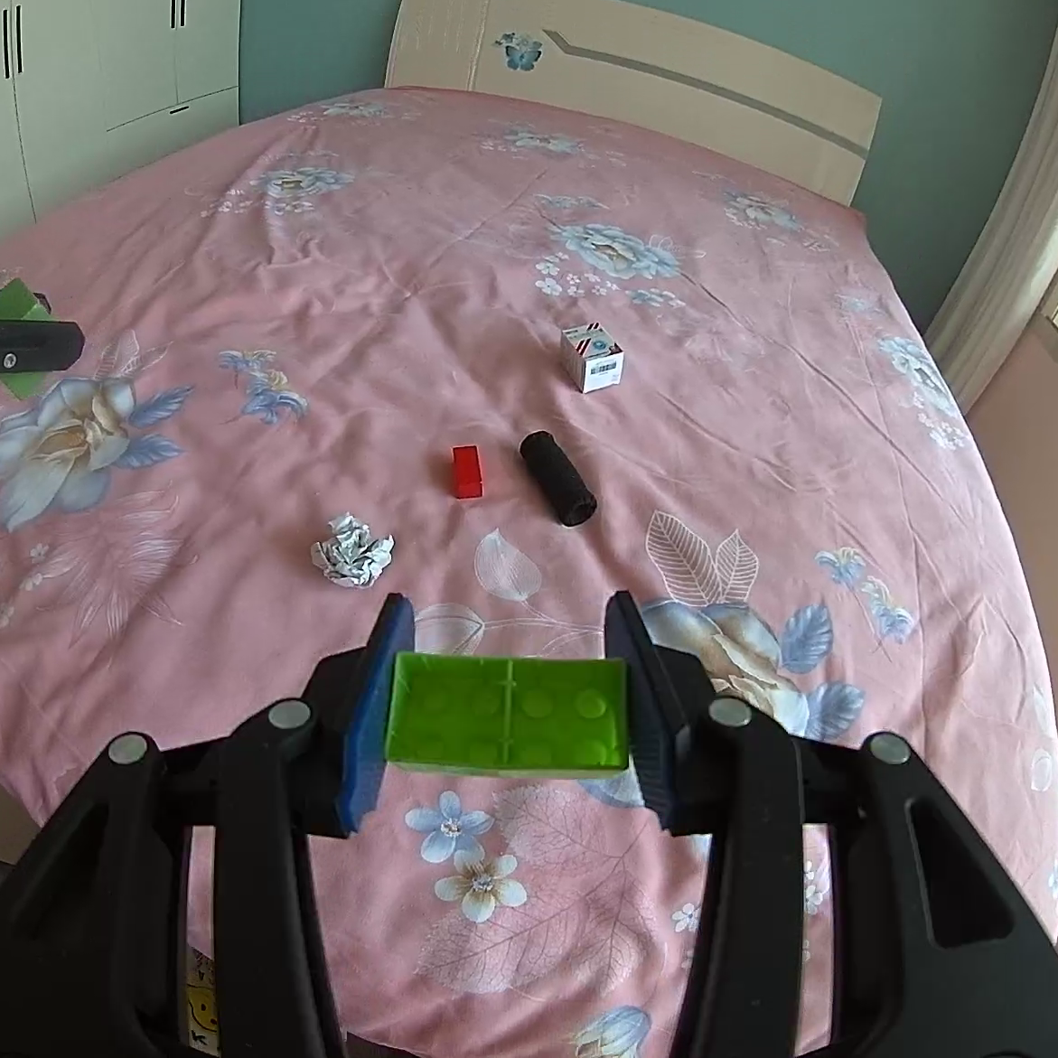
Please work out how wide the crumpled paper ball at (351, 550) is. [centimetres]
Around 4.7 cm
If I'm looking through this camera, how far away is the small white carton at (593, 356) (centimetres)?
Around 53.5 cm
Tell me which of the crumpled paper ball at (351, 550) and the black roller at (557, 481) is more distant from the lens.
The black roller
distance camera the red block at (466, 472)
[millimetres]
Around 450 mm
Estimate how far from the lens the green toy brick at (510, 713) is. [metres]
Around 0.092 m
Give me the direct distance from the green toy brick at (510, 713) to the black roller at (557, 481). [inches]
Around 14.4 in
